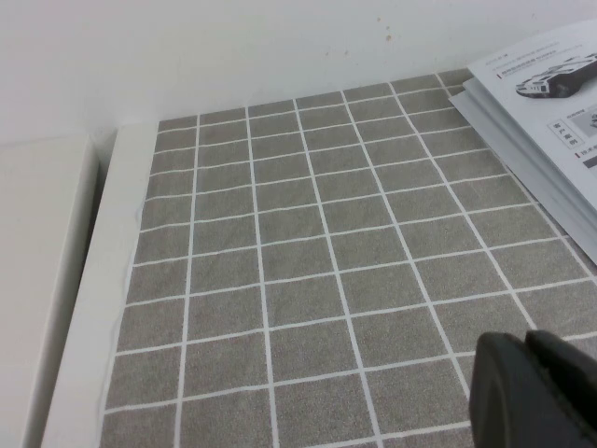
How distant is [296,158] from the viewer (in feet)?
1.61

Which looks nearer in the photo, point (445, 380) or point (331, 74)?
point (445, 380)

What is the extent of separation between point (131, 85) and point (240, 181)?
6.75 inches

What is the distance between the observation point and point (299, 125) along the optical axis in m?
0.54

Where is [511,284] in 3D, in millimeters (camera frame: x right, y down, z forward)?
(129, 32, 340)

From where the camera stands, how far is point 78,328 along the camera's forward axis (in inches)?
14.05

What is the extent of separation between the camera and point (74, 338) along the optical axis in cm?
35.0

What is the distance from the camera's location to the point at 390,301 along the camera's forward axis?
1.121 ft

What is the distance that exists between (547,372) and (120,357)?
11.24 inches

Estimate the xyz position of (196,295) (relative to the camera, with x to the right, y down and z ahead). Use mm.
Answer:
(-65, 42, 367)

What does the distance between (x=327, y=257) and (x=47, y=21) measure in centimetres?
33.5

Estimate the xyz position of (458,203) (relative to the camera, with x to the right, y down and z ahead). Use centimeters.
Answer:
(11.8, -2.0, 40.9)

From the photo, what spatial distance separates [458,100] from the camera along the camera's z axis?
20.93 inches

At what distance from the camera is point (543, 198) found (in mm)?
400

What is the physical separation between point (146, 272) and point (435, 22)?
370 millimetres

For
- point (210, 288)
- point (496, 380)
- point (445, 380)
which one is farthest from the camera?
point (210, 288)

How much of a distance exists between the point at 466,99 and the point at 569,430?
493mm

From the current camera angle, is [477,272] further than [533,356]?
Yes

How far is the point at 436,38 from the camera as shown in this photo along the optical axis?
1.849 ft

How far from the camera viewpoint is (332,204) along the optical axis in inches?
16.86

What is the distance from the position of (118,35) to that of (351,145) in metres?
0.23

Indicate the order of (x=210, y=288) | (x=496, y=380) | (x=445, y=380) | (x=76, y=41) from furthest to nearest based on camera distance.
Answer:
(x=76, y=41) → (x=210, y=288) → (x=445, y=380) → (x=496, y=380)

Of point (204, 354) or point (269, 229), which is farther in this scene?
point (269, 229)
